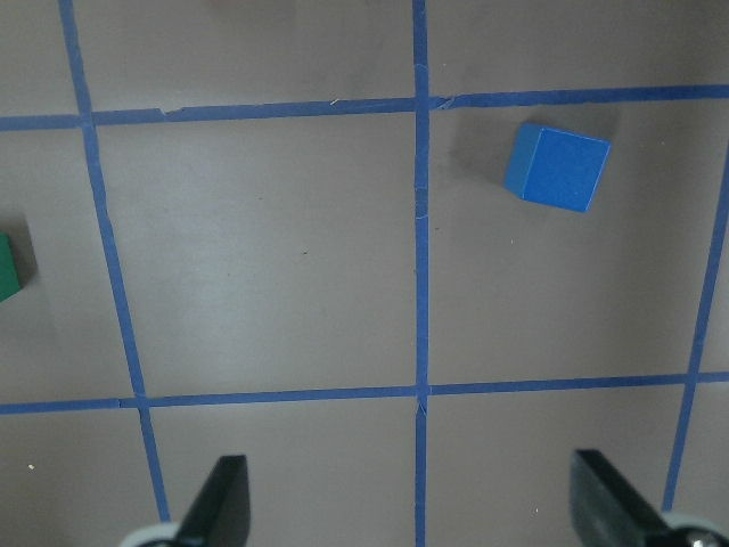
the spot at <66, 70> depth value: 0.37m
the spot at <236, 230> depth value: 0.41m
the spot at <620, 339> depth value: 0.45m
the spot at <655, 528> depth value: 0.11m
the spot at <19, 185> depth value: 0.40m
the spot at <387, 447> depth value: 0.48m
